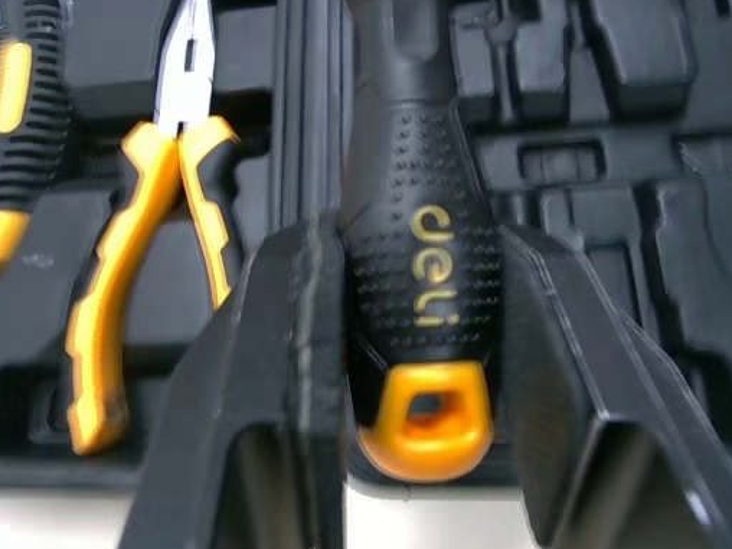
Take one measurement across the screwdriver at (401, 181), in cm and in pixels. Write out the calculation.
Physical size ~ 2.0 cm
Endpoints: (340, 186), (475, 176)
Apparent size = sqrt((475 - 340)**2 + (186 - 176)**2) = 135 px
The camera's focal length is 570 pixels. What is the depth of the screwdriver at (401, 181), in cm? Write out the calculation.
Depth = focal length * physical size / apparent size = 570 * 2.0 / 135 = 8.4 cm
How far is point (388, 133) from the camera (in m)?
0.09
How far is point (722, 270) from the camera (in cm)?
14.5
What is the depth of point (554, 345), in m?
0.06
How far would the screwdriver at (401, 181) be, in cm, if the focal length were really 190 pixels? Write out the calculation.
Depth = focal length * physical size / apparent size = 190 * 2.0 / 135 = 2.8 cm
